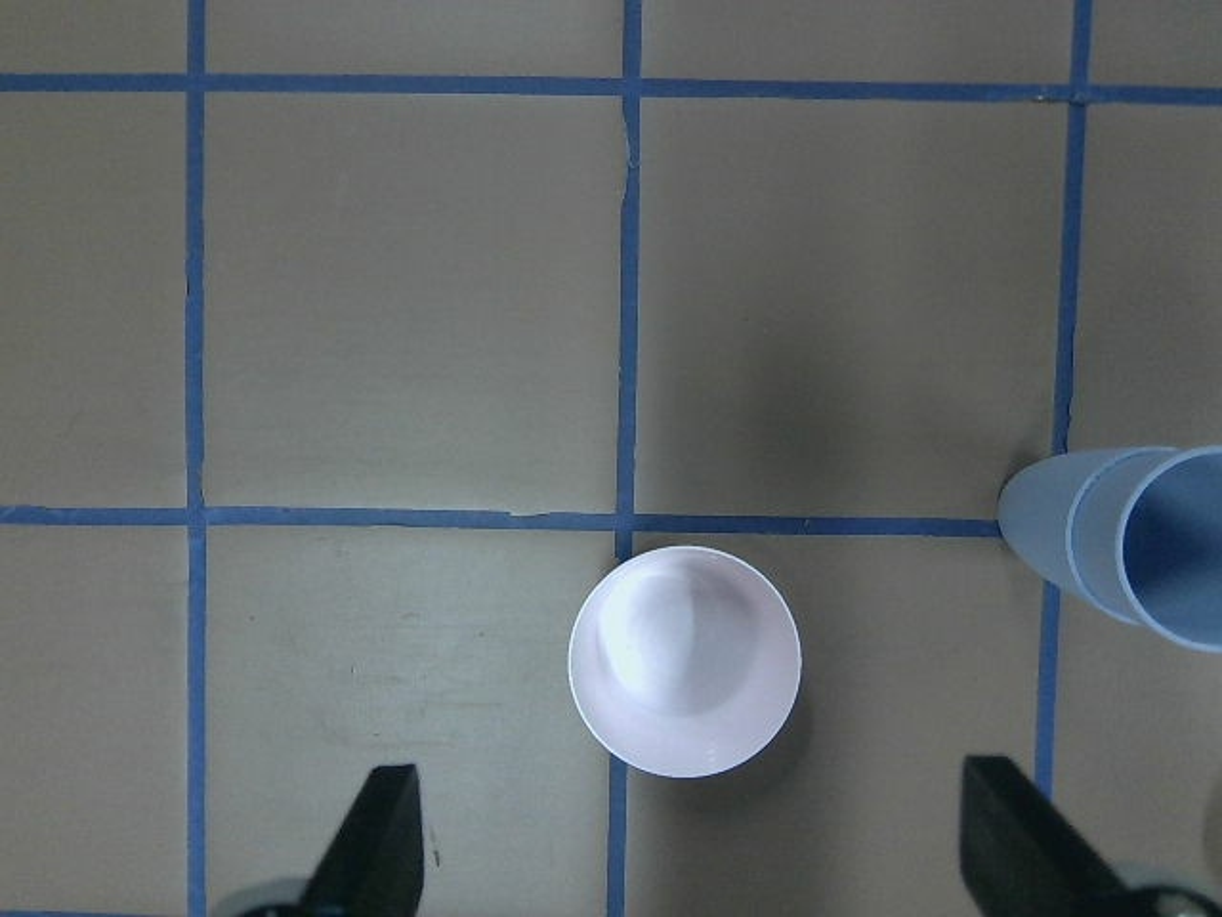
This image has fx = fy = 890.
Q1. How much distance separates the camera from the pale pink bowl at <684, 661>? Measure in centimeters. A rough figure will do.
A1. 49 centimeters or so.

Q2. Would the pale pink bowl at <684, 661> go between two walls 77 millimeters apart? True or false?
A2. False

